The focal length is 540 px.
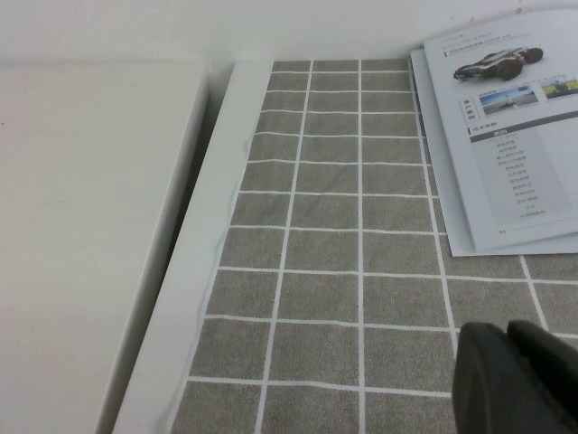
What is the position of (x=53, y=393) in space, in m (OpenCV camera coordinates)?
(-0.122, 0.090, 0.281)

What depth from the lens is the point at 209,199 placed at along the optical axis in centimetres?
41.4

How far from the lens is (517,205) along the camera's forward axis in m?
0.36

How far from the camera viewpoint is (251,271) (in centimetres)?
35.7

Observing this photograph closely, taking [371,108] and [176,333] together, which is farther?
[371,108]

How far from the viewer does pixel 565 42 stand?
471 mm

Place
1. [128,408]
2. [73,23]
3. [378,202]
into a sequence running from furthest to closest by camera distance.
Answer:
[73,23]
[378,202]
[128,408]

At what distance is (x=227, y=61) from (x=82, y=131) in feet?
0.59

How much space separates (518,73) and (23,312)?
0.41 meters

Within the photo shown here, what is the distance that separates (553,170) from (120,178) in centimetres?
31.2

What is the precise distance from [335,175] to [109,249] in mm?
179

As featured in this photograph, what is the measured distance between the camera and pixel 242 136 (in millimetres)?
478

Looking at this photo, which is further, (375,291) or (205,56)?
(205,56)

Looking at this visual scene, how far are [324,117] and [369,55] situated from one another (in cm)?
12.2

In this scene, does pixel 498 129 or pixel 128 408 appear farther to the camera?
pixel 498 129

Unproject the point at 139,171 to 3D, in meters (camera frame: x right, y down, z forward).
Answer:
(-0.118, -0.038, 0.427)

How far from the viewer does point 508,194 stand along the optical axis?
36.7cm

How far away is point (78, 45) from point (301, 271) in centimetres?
39.3

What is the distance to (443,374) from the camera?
295mm

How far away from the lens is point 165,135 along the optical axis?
0.47 meters

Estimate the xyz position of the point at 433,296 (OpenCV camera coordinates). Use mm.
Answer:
(88, 47, 334)

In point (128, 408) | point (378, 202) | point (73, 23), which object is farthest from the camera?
point (73, 23)

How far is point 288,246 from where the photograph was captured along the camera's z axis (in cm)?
37.3
